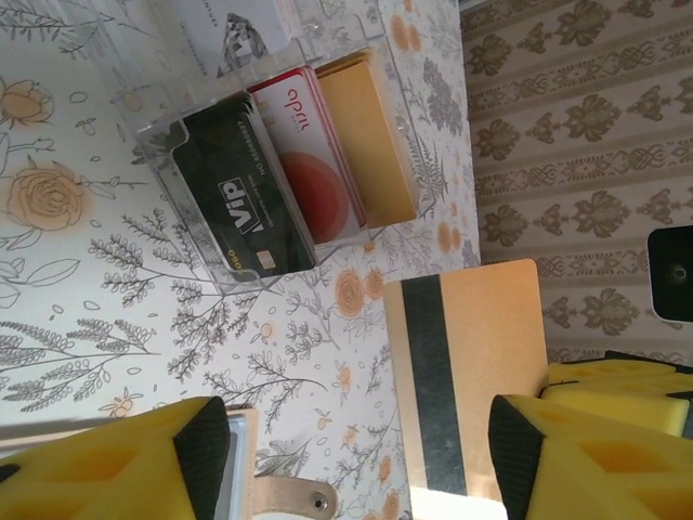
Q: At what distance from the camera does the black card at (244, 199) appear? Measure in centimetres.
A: The depth is 21.9 centimetres.
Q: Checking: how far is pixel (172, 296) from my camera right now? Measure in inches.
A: Maybe 8.6 inches.
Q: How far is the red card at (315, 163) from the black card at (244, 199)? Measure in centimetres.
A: About 4.2 centimetres, straight-line.
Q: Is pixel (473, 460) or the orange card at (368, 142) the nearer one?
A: Pixel (473, 460) is closer to the camera.
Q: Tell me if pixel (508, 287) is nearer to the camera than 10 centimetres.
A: Nope
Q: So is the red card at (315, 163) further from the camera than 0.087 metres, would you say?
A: Yep
